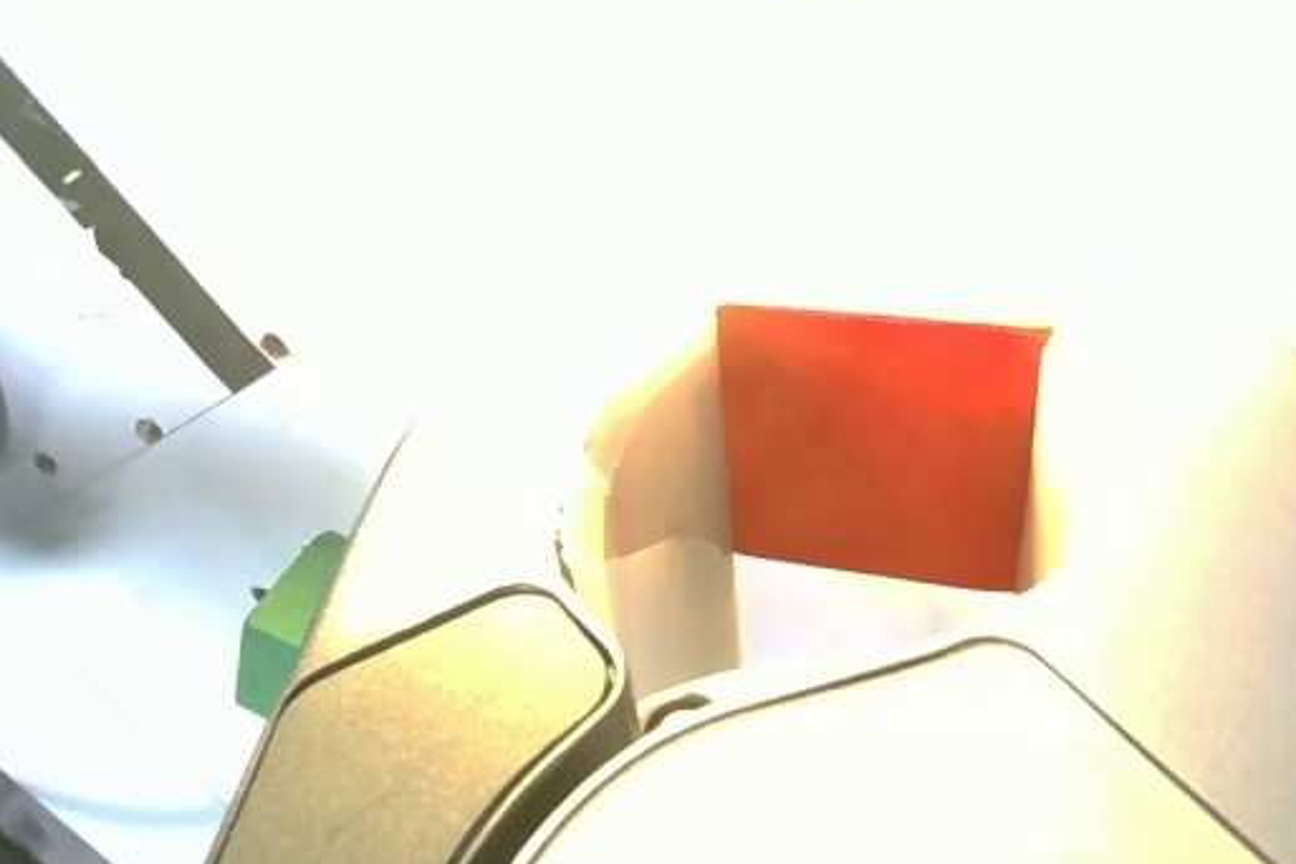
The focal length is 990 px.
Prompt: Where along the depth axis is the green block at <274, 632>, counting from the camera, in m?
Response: 0.267m.

